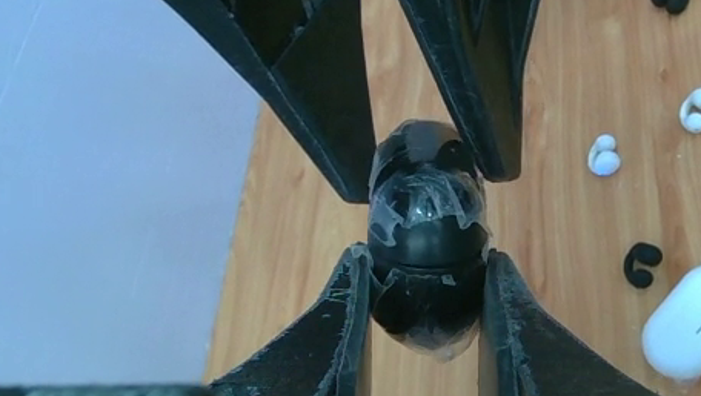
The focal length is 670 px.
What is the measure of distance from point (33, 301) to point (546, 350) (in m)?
0.534

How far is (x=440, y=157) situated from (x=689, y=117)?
1.043 feet

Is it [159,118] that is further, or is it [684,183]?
[159,118]

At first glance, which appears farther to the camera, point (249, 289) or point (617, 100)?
point (249, 289)

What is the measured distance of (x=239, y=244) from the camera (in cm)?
68.1

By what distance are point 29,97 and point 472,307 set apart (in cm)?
54.5

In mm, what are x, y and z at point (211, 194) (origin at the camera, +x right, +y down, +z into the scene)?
(-136, -4, 690)

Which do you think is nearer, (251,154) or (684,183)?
(684,183)

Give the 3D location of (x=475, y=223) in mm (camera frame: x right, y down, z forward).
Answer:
(24, 5, 125)

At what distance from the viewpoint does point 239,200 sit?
71.2 cm

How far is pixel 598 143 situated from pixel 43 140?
17.44 inches

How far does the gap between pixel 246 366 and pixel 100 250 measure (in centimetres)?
54.5

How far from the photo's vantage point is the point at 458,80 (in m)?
0.145

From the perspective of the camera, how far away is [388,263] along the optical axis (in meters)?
0.126

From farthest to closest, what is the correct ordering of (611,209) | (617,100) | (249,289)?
(249,289), (617,100), (611,209)

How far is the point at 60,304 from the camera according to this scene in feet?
1.844

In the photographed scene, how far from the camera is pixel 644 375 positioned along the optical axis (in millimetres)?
356

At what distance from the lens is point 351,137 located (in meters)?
0.183

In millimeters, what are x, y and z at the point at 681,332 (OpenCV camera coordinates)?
(173, 71, 328)

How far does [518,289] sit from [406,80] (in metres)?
0.504

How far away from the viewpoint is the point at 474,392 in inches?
16.94

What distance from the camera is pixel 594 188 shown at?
426mm

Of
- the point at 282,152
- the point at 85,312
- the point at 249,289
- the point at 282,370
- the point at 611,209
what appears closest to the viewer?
the point at 282,370
